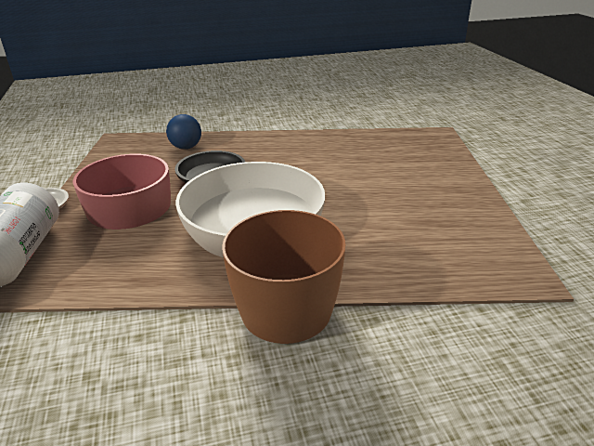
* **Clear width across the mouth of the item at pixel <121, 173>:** 85 mm
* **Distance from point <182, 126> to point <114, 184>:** 114 mm
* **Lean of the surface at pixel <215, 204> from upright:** 90°
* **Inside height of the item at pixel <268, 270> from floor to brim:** 57 mm
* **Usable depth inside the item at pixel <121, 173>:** 36 mm
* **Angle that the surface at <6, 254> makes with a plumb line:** 22°
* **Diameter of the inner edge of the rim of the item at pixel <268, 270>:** 82 mm
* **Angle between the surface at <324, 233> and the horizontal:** 86°
